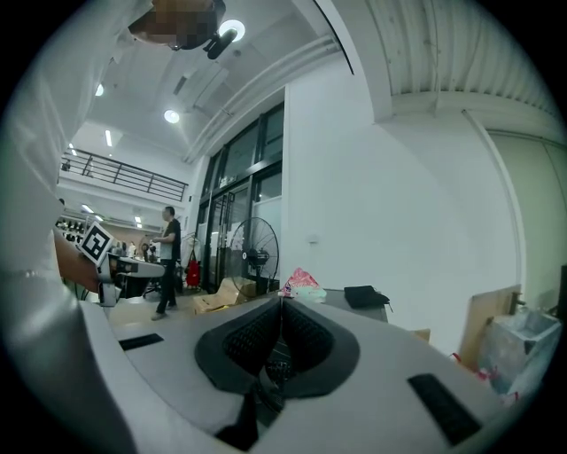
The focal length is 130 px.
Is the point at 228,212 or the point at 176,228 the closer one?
the point at 176,228

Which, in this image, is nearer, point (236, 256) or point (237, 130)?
point (236, 256)

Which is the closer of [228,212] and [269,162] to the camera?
[269,162]

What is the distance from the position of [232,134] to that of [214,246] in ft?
10.745

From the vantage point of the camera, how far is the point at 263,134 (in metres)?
2.734

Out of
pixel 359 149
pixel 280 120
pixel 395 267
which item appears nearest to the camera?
pixel 395 267

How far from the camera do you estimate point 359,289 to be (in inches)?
26.68

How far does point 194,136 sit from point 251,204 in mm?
3918

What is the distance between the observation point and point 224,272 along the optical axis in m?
2.536

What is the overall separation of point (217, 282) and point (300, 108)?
139.24 inches

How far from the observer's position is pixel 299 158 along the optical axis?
152.6 cm

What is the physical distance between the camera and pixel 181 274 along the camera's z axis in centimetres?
265.2

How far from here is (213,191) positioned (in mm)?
3254

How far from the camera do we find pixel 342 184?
1196mm

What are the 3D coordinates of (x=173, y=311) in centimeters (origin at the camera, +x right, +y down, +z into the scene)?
(-179.5, 128.6, 155.6)

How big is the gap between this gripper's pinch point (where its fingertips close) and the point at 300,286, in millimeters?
534

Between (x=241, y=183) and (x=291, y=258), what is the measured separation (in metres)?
2.010

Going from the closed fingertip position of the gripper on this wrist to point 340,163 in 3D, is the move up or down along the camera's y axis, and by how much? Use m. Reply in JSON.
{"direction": "up", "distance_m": 0.731}

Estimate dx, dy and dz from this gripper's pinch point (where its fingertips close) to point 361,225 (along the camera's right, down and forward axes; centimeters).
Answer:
(64.3, -9.3, 94.7)

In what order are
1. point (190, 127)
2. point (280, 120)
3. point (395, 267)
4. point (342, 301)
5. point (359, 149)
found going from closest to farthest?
point (342, 301) → point (395, 267) → point (359, 149) → point (280, 120) → point (190, 127)

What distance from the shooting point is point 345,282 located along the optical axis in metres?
1.052

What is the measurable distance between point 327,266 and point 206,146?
5133 mm

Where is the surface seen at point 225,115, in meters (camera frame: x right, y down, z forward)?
(-1.725, -3.232, 2.920)

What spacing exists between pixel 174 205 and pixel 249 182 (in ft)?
11.375

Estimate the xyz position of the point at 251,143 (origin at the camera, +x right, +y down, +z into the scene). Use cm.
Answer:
(-88.4, -216.9, 295.0)

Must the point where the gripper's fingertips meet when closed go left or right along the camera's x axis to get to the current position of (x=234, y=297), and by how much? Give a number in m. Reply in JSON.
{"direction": "left", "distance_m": 0.623}

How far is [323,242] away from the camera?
1.220 metres
